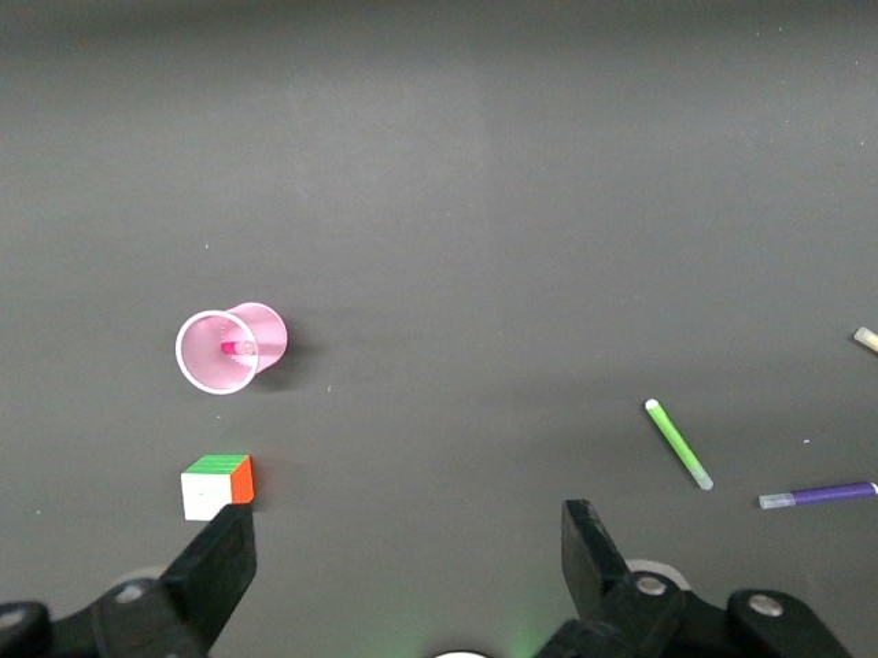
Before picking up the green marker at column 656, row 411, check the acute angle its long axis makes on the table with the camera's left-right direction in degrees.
about 54°

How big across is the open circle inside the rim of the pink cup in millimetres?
about 81 mm

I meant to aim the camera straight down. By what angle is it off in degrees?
about 11°

